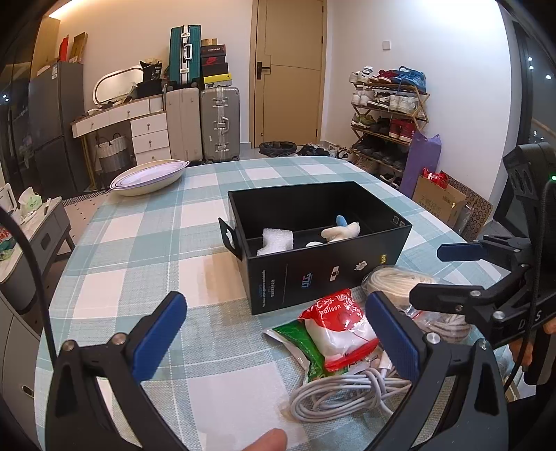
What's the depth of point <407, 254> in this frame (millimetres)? 271
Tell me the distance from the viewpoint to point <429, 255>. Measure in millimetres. 270
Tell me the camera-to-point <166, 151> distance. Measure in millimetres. 1651
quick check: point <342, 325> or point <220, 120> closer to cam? point <342, 325>
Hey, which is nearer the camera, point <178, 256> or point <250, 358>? point <250, 358>
